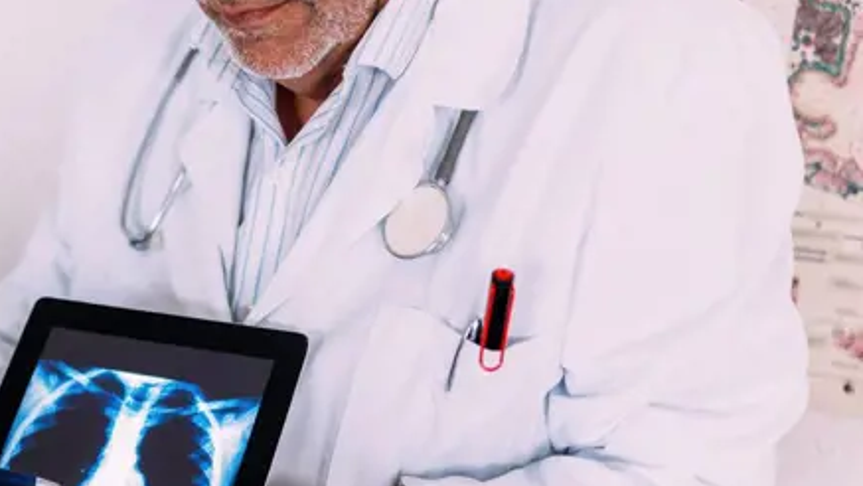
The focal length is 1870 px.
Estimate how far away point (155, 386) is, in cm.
108.6
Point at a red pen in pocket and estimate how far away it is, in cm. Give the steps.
Pixel: (496, 321)
Edge pixels: (490, 370), (504, 269)
Size in the image = sqrt((504 - 490)^2 + (370 - 269)^2) = 102 px
Actual size: about 6.1 cm
Depth = focal length * actual size / size in the image = 1870 * 6.1 / 102 = 111.8 cm
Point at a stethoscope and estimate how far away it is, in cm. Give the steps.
Pixel: (397, 228)
Edge pixels: (129, 176), (449, 204)
Size in the image = sqrt((449 - 129)^2 + (204 - 176)^2) = 321 px
Actual size: about 19.9 cm
Depth = focal length * actual size / size in the image = 1870 * 19.9 / 321 = 115.9 cm
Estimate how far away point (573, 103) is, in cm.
114.3
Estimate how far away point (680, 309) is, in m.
1.12
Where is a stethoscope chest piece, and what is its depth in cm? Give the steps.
Pixel: (419, 222)
Edge pixels: (393, 255), (443, 186)
Size in the image = sqrt((443 - 393)^2 + (255 - 186)^2) = 85 px
Actual size: about 5.3 cm
Depth = focal length * actual size / size in the image = 1870 * 5.3 / 85 = 116.6 cm
